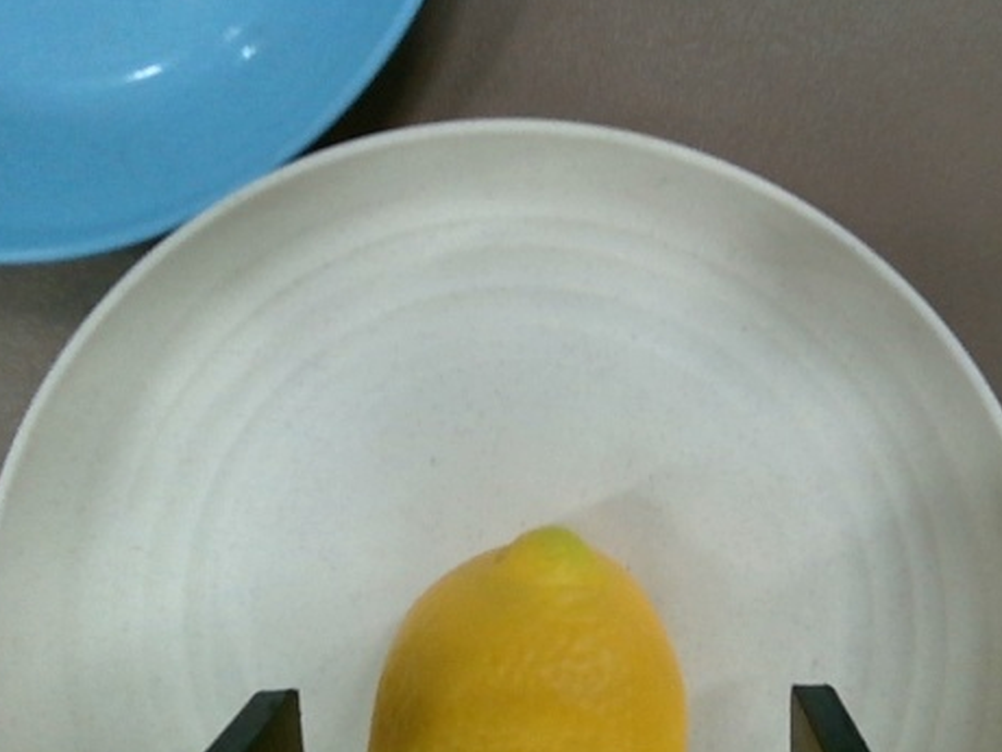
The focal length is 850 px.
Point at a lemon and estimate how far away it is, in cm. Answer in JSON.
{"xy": [532, 718], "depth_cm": 14.4}
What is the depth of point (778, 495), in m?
0.188
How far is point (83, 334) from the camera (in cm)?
15.7
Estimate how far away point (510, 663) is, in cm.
14.7
